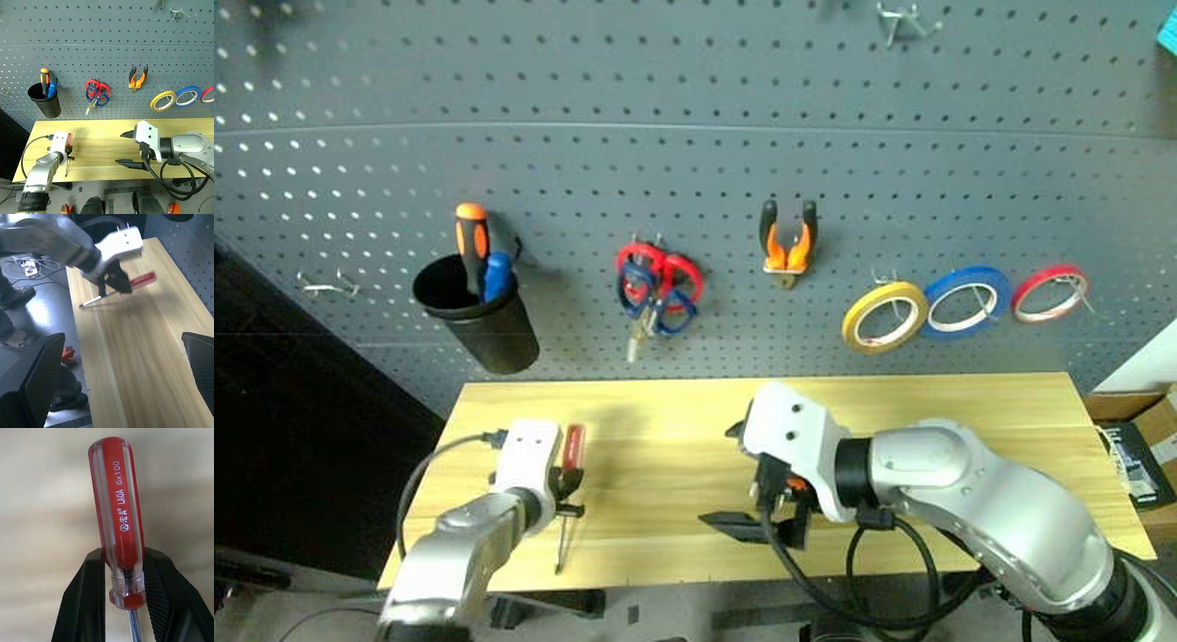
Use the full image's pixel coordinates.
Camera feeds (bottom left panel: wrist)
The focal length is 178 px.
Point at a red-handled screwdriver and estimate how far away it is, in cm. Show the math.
Pixel: (117, 513)
Opposite edges: (102, 542), (143, 537)
Size in the image = sqrt((143 - 102)^2 + (542 - 537)^2) = 41 px
Physical size ≈ 2.1 cm
Distance from the camera = focal length * physical size / size in the image = 178 * 2.1 / 41 = 9.1 cm
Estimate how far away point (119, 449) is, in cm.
8.2
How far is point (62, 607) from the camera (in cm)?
6.2
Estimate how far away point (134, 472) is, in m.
0.088
